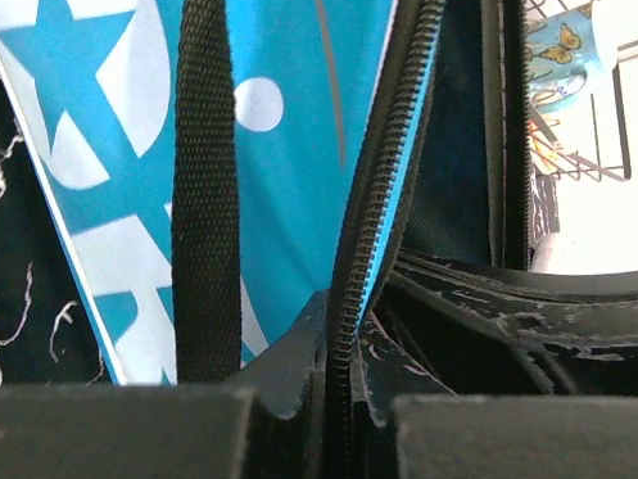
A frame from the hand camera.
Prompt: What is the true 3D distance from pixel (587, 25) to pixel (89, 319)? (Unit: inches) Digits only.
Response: 23.1

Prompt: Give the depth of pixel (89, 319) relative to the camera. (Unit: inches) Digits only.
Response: 9.8

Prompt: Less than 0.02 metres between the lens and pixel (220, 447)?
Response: No.

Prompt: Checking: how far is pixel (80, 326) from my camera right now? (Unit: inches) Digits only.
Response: 9.6

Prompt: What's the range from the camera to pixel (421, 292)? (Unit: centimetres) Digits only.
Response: 13.4

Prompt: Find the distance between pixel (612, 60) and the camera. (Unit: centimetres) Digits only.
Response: 57.7

